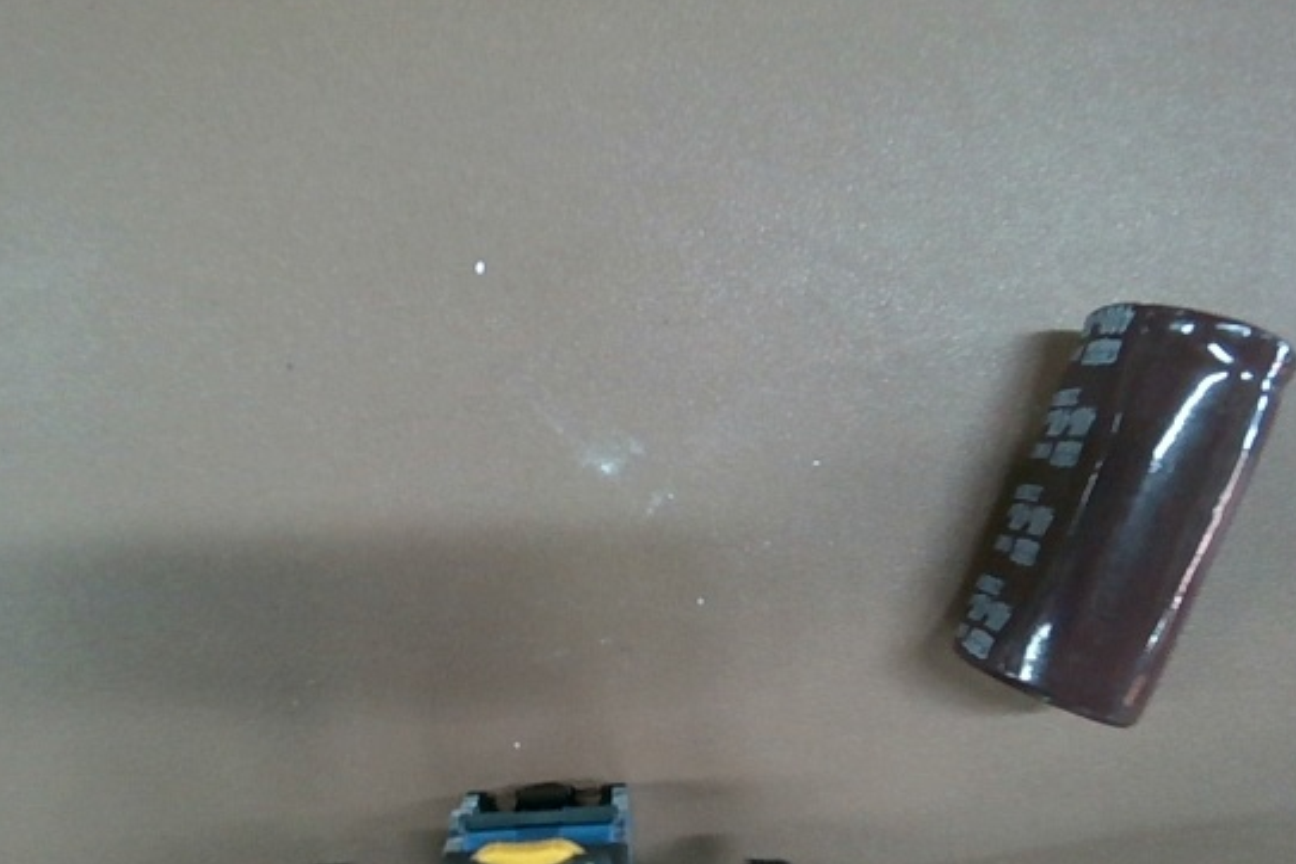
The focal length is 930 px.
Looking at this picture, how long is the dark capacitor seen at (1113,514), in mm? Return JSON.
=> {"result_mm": 61}
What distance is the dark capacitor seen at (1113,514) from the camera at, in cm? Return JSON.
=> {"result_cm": 14.0}
